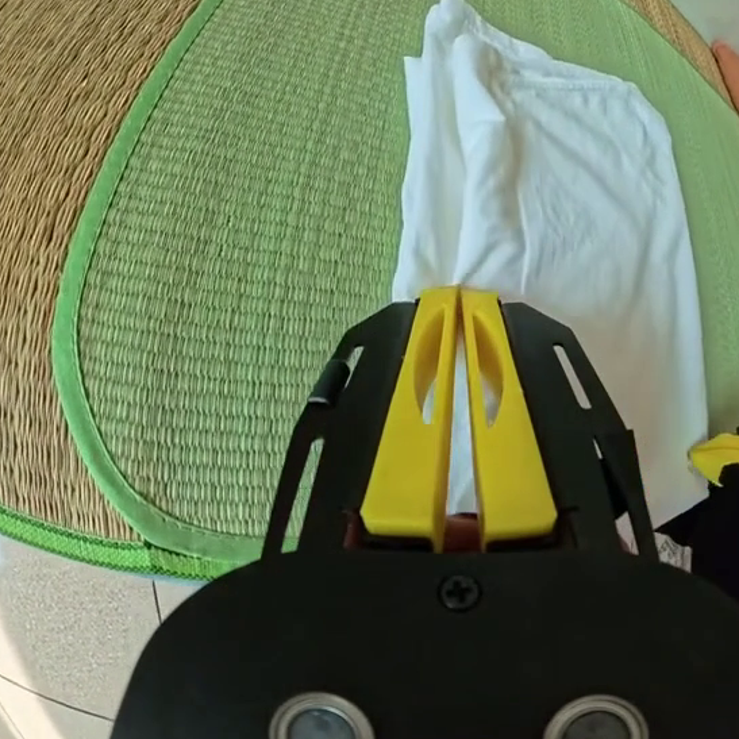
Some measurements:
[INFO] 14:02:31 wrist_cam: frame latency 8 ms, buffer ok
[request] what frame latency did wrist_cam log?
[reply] 8 ms
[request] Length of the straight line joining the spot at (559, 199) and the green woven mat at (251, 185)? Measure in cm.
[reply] 20.0
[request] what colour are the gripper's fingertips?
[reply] They're yellow.
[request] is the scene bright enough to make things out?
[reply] Yes, it's well lit and easy to see.
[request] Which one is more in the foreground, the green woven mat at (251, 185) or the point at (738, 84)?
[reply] green woven mat at (251, 185)
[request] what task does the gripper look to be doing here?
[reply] It looks like it's folding or handling a piece of clothing.
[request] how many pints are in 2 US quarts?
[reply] 4 US pints
